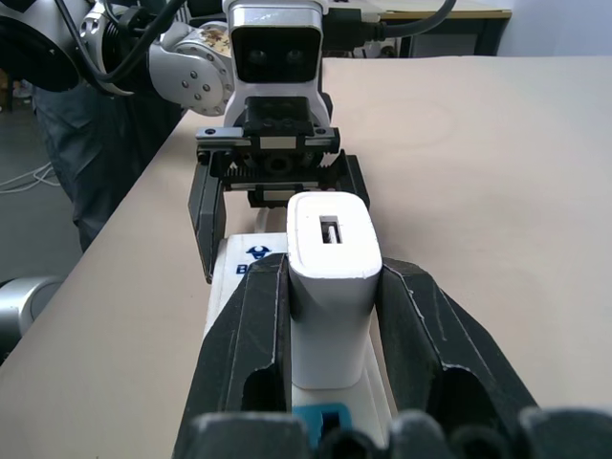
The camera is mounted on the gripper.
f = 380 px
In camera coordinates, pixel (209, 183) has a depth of 18.0 centimetres.
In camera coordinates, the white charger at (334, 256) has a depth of 8.9 centimetres.
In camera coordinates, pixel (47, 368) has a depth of 15.4 centimetres.
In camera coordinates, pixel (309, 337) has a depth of 9.7 centimetres.
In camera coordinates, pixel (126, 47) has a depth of 27.5 centimetres.
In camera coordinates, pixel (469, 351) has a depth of 6.3 centimetres.
